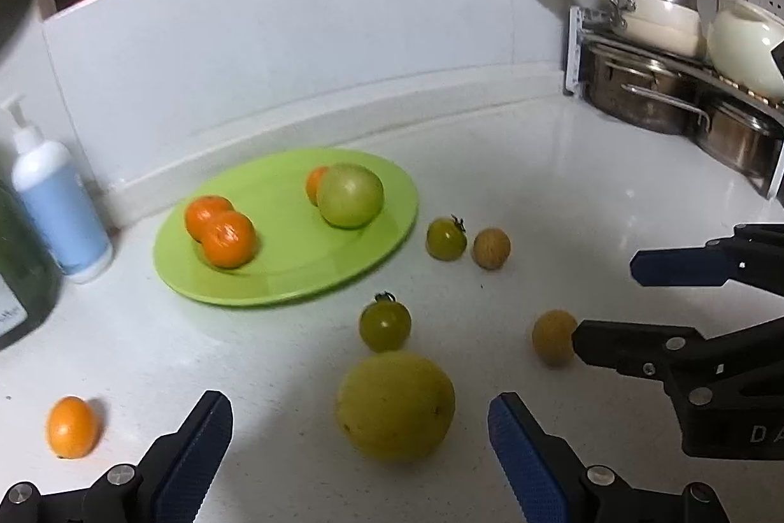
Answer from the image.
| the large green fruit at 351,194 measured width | 5 cm. |
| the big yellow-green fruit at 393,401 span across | 5 cm. |
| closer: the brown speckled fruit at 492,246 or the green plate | The brown speckled fruit. |
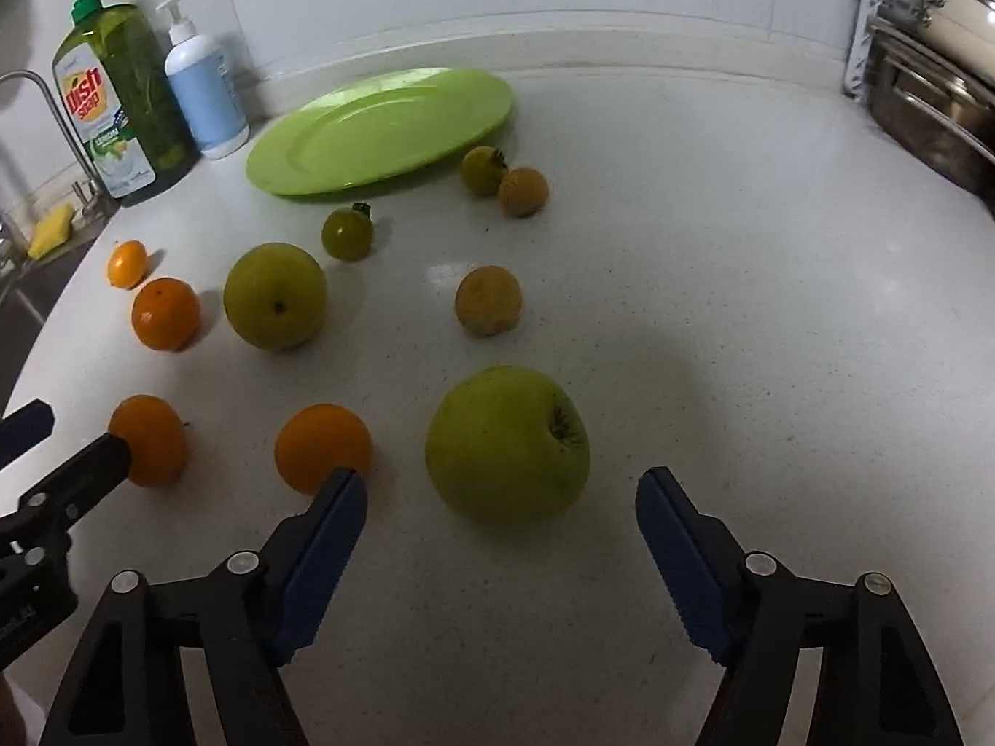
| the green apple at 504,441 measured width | 5 cm. |
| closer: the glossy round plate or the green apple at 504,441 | The green apple. |
